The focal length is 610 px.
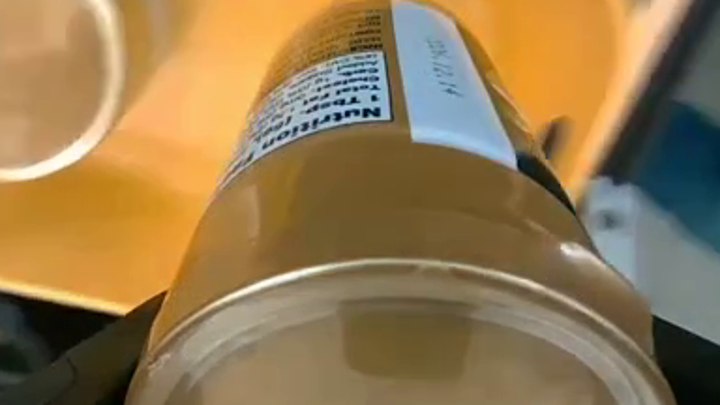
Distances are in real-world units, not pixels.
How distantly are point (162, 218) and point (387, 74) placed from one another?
0.167 m

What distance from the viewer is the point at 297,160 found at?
0.276ft

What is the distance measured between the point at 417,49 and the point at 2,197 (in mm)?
164

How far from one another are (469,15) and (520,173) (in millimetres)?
170

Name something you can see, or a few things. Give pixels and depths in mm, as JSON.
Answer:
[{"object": "tan-lidded jar", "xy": [409, 291], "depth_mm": 66}]

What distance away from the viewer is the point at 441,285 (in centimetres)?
6.6

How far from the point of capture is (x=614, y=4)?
0.177m

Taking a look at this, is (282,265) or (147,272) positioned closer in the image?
(282,265)

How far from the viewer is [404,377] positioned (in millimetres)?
72

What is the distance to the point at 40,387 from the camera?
0.229 ft

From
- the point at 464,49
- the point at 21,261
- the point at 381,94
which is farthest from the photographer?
the point at 21,261

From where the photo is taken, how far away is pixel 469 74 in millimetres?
110

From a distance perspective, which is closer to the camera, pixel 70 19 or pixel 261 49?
pixel 70 19

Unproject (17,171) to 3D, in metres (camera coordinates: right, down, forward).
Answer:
(-0.086, -0.008, 0.146)

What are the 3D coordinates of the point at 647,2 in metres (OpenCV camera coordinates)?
(0.122, -0.085, 0.267)

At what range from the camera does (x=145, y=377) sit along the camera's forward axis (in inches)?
2.78

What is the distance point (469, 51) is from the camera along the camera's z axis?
0.400 ft

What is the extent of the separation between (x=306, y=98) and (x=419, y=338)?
1.86 inches
